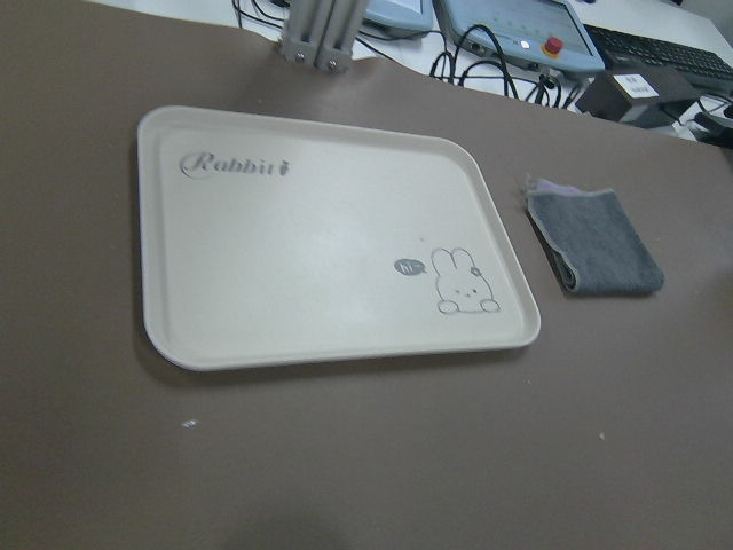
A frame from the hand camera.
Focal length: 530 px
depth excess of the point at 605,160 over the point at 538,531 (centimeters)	27.9
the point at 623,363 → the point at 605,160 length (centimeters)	28.0
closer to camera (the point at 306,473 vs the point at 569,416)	point at 306,473
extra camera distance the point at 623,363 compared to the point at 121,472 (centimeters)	17.9
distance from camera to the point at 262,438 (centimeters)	32.6
